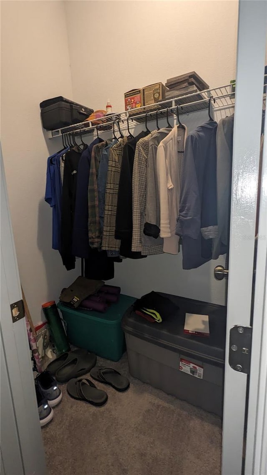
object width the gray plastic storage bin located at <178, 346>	0.7 m.
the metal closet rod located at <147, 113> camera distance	1.6 m.
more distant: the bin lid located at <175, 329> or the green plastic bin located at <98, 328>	The green plastic bin.
